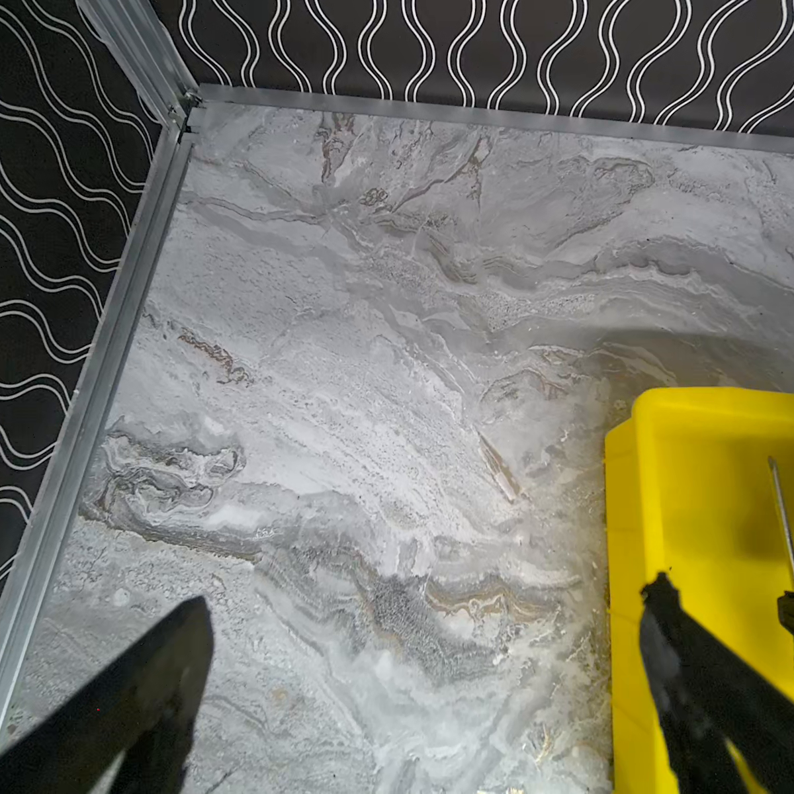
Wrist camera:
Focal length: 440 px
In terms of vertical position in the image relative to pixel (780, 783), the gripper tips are further up.
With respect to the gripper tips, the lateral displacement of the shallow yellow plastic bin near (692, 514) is 18.0 centimeters right.
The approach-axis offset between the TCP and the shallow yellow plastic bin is 17.2 centimeters.
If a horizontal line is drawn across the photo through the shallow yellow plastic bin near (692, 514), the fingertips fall below it.
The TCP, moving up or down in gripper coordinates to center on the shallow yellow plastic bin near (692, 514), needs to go 12.8 centimeters down.
